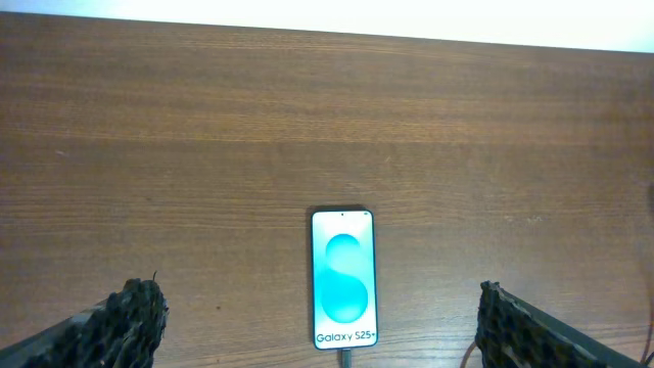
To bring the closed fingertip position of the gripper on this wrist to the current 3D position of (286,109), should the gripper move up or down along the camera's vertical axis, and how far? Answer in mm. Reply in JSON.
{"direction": "up", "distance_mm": 127}

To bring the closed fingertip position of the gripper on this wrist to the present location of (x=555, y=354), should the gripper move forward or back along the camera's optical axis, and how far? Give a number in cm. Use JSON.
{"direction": "back", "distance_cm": 3.2}

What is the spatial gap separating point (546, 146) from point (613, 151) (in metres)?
0.112

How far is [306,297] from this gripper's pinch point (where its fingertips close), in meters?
0.310

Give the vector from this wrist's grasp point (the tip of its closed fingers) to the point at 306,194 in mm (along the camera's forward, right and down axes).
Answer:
(309, -25, -21)

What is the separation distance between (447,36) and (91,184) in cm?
48.7

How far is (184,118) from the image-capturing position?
0.395 m

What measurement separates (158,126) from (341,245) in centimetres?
25.8

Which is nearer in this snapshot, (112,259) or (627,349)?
(112,259)

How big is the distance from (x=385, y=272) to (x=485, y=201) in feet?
0.545

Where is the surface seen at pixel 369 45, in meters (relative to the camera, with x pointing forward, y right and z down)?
(0.444, 0.056, -0.186)

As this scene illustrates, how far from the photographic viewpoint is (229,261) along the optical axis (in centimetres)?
38.1

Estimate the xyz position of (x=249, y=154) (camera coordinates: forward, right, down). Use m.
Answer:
(0.401, -0.094, -0.036)

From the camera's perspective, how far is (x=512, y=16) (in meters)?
0.423

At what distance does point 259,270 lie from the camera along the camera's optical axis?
0.385 meters

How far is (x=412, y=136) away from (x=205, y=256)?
29.5cm

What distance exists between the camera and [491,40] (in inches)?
18.56

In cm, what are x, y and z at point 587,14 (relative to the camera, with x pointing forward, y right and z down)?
(42.6, 33.7, -22.0)

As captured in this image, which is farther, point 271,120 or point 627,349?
point 627,349

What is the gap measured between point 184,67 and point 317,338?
358mm

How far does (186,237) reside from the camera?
37.8cm

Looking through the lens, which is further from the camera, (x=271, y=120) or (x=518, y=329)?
(x=271, y=120)

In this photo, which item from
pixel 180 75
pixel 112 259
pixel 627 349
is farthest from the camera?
pixel 627 349

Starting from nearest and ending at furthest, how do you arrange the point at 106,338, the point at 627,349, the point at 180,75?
the point at 106,338
the point at 180,75
the point at 627,349

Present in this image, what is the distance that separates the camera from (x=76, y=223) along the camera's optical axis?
36.2cm

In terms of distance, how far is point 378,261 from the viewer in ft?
1.337

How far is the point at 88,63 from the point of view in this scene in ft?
1.265
